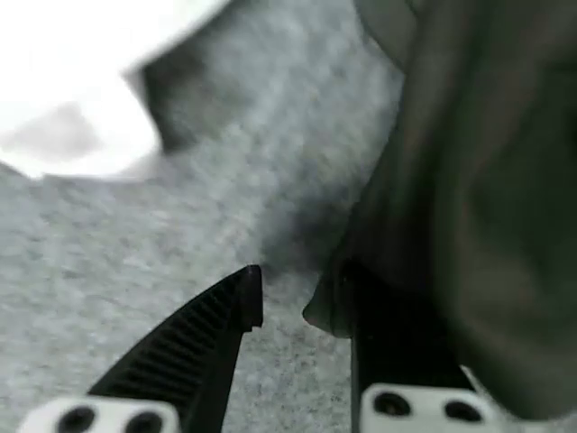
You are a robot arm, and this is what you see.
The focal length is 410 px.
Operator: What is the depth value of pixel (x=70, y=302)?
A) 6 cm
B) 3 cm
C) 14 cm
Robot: C)
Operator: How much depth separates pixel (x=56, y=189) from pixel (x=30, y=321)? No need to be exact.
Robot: 2 cm.
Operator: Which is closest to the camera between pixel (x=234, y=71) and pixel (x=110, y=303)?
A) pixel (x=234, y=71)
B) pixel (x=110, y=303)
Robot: A)
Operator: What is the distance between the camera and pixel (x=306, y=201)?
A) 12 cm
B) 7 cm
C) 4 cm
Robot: A)
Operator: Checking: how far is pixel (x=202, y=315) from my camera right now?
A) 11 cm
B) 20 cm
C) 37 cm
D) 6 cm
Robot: A)
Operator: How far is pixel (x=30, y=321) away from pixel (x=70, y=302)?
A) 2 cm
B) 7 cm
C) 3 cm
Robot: A)
